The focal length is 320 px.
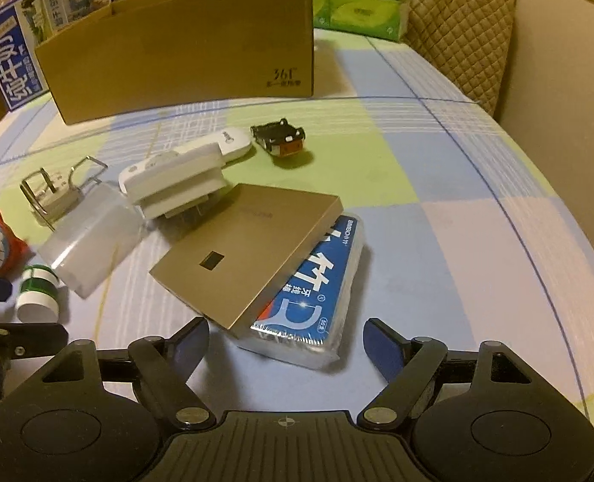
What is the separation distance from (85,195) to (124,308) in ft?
0.454

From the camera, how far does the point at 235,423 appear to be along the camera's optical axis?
0.054m

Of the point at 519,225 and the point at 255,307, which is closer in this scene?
the point at 255,307

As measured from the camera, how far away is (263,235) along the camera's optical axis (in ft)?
0.491

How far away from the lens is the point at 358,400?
139mm

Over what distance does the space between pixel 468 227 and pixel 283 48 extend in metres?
0.237

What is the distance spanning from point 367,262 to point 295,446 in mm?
150

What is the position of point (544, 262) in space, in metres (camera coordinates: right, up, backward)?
(0.183, -0.014, -0.184)

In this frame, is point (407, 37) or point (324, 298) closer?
point (324, 298)

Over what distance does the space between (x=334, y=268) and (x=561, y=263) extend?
191mm

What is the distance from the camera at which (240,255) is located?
14.4cm

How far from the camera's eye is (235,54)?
11.07 inches

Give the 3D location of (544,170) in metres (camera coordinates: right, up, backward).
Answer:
(0.662, 0.191, -0.651)

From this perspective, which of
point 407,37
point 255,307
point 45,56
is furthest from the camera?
point 407,37

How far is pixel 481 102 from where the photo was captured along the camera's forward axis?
0.710 m

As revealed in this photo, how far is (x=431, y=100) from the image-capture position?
32.9cm

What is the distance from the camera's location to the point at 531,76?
0.600m

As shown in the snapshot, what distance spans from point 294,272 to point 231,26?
0.845ft

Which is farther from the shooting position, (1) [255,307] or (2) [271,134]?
(2) [271,134]

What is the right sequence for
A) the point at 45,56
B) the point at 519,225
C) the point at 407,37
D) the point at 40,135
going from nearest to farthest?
1. the point at 519,225
2. the point at 45,56
3. the point at 40,135
4. the point at 407,37

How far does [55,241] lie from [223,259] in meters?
0.138

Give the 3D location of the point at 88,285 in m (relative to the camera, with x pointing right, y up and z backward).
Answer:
(-0.138, -0.029, -0.179)

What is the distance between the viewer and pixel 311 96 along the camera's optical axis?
32.7cm
